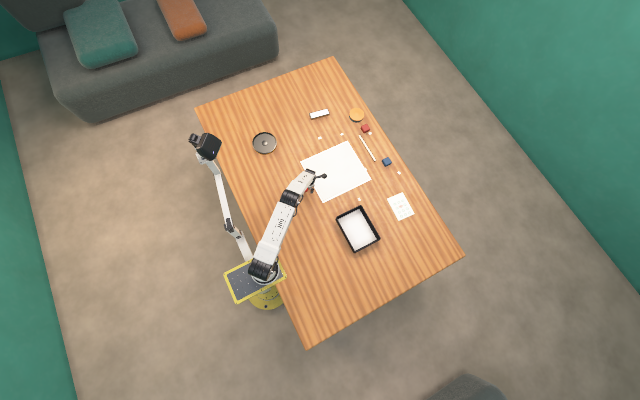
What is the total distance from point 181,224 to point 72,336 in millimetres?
1090

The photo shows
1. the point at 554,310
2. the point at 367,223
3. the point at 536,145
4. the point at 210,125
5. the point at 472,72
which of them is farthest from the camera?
the point at 472,72

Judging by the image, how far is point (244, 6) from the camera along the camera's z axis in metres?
2.654

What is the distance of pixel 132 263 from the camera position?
89.49 inches

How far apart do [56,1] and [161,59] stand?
86.8 centimetres

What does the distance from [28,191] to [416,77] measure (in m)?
3.826

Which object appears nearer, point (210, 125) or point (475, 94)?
point (210, 125)

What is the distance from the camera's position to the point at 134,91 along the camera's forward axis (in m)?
2.498

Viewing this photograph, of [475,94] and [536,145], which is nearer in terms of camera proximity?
[536,145]

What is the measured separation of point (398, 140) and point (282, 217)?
1.958m

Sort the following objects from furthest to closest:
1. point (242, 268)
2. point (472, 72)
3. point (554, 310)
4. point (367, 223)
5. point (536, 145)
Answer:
point (472, 72)
point (536, 145)
point (554, 310)
point (367, 223)
point (242, 268)

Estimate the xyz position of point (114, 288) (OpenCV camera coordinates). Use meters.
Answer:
(-1.622, 0.699, 2.207)

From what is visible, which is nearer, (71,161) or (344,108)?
(344,108)

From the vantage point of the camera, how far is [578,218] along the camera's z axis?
262.3 cm

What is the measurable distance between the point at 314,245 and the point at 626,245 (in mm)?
2710

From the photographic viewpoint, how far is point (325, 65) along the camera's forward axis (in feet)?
6.853

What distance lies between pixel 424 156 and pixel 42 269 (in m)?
3.384

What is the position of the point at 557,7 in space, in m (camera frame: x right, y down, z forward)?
(1.767, -1.432, 2.080)

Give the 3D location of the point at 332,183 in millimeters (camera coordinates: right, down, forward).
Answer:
(80, -106, 1794)

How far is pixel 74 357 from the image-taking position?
204.7 centimetres

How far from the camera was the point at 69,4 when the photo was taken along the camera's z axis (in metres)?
2.316

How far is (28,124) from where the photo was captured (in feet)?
8.535

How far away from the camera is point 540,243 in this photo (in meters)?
2.529
